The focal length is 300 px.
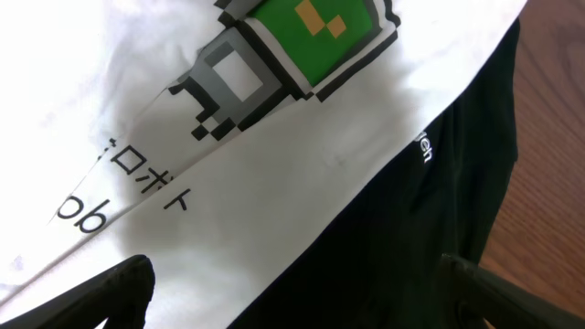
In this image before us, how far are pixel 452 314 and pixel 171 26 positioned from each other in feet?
0.523

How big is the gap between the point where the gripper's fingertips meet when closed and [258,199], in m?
0.061

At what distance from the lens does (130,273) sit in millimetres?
82

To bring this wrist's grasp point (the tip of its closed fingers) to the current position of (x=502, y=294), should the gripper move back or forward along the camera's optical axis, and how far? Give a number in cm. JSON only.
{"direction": "back", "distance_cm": 2.9}

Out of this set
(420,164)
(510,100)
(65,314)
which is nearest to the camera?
(65,314)

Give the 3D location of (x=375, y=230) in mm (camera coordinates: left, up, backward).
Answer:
(-46, -38, -171)

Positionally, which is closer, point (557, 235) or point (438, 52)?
point (438, 52)

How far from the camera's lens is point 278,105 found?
0.513 feet

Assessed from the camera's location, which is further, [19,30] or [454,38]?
[454,38]

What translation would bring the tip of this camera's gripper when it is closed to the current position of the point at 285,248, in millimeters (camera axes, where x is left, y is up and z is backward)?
(4, -10, -59)

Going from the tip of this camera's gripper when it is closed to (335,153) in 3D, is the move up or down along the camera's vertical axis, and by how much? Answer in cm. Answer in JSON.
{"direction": "up", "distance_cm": 4.0}

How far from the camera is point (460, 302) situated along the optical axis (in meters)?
0.082

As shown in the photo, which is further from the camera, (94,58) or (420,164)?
(420,164)

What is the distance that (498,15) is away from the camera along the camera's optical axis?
0.198 meters

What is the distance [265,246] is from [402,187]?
8.7 centimetres

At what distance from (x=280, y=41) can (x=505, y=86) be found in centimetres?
16.2

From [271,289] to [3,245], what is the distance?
0.116m

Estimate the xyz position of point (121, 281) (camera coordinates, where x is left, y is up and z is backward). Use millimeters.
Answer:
(46, -31, -78)

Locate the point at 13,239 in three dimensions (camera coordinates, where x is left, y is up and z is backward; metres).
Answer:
(0.115, -0.031, -0.120)

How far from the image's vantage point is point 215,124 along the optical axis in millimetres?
146

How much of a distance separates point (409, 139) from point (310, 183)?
0.067 meters

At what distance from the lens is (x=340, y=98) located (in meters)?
0.164

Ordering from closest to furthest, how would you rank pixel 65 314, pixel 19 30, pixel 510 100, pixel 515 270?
pixel 65 314 → pixel 19 30 → pixel 510 100 → pixel 515 270

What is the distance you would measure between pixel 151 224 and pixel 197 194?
0.024 meters

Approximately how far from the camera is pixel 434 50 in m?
0.184

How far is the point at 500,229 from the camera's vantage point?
0.225m

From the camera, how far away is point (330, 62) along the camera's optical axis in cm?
16.1
